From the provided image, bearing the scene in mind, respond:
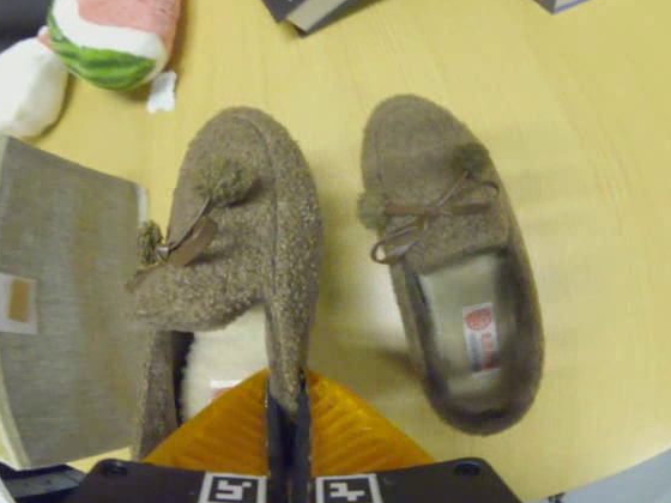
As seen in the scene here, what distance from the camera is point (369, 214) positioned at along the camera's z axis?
216 millimetres

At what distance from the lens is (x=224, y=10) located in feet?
1.156

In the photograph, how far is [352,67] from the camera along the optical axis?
0.296m

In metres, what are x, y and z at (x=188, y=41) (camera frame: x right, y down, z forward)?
(-0.166, -0.274, 0.357)

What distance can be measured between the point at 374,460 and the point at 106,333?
24.8 cm

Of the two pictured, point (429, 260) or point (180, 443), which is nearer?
point (180, 443)

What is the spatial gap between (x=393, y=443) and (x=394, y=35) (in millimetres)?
343

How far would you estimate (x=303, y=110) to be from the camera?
0.986ft

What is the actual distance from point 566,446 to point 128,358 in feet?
1.126

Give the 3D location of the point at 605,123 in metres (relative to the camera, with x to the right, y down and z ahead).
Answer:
(0.213, -0.102, 0.228)

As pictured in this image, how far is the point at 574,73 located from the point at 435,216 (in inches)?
8.16

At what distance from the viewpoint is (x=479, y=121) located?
0.845 ft

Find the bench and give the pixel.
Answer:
(626, 162)

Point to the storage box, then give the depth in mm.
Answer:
(26, 294), 188 mm

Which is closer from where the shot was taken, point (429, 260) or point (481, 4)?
point (429, 260)

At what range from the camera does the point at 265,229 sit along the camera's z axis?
14.4 centimetres

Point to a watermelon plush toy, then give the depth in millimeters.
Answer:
(110, 18), 258 millimeters

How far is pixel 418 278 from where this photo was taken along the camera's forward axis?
0.207m

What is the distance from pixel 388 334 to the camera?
0.256 metres

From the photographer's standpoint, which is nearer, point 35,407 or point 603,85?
point 35,407
